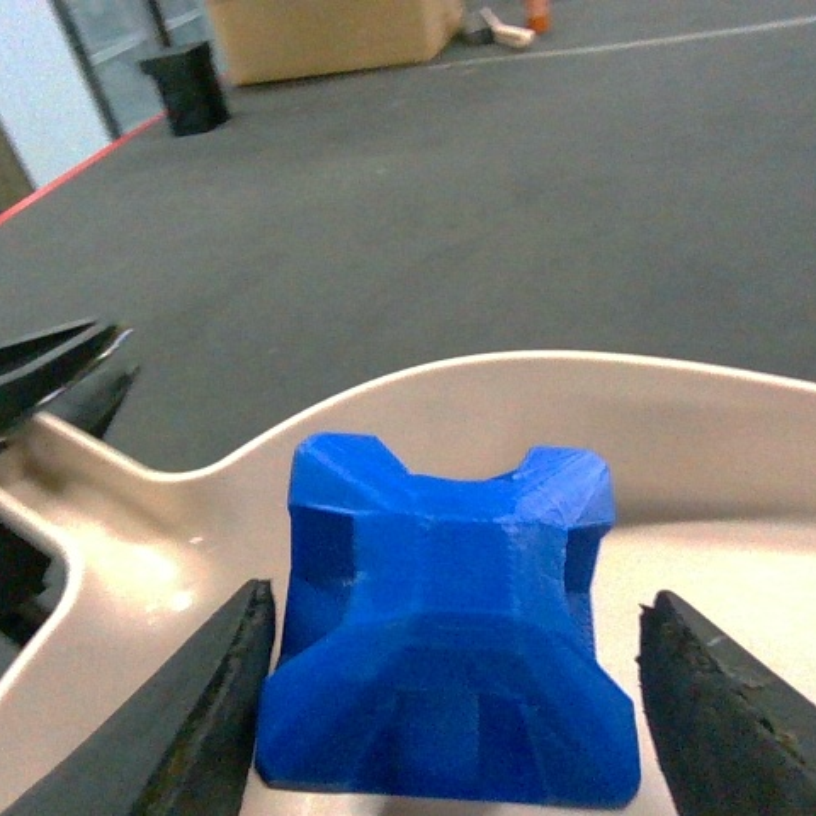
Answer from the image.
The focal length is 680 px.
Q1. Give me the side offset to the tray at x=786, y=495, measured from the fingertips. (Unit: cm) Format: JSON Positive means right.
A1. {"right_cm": 10}

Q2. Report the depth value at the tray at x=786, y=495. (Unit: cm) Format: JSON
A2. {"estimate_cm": 19}

